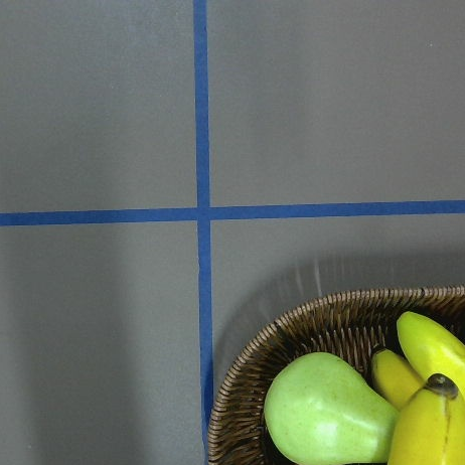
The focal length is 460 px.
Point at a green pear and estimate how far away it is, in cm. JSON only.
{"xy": [327, 420], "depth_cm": 29.5}
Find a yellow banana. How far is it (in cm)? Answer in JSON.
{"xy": [432, 427], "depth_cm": 24.8}
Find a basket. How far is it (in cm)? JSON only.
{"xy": [344, 324], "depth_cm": 35.1}
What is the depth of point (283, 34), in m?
0.352
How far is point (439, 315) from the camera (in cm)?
34.2
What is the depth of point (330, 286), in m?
0.362
